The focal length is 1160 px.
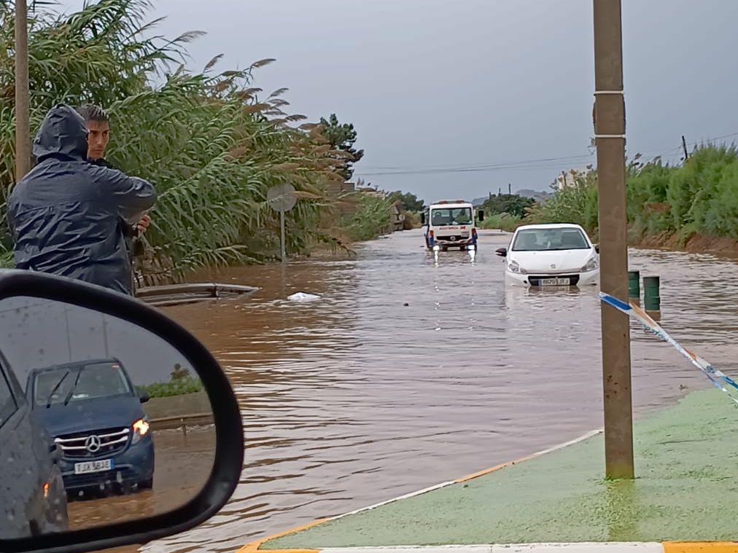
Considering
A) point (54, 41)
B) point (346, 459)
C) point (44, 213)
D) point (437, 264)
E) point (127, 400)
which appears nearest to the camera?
point (127, 400)

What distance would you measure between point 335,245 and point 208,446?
3561 centimetres

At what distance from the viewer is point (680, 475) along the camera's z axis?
5.98m

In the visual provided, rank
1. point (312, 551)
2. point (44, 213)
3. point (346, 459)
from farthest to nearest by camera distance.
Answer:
point (346, 459) > point (44, 213) > point (312, 551)

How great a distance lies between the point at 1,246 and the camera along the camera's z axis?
700 inches

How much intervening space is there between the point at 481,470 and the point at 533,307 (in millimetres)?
10606

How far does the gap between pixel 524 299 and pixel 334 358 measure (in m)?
7.26

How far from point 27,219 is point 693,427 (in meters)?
4.29

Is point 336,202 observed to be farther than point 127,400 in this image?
Yes

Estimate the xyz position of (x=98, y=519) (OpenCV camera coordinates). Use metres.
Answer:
(-0.48, 0.43, 2.08)

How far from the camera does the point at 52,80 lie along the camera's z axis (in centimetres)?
1946

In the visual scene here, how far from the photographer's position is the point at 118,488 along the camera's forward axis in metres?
2.18

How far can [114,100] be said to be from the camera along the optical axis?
19.9 meters

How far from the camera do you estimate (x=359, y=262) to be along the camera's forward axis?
117 feet

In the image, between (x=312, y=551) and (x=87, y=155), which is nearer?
(x=312, y=551)

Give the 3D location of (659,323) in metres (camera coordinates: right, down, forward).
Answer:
(3.72, 0.61, 14.78)

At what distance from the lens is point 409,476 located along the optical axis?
22.4 ft

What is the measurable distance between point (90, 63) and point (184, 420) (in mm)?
17846

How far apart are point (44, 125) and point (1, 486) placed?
414cm

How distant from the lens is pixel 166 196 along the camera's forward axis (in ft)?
67.1

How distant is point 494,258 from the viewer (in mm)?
36981

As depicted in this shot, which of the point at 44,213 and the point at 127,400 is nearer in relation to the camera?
the point at 127,400

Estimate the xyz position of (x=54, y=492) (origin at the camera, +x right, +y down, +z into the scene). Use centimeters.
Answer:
(-55, 38, 202)
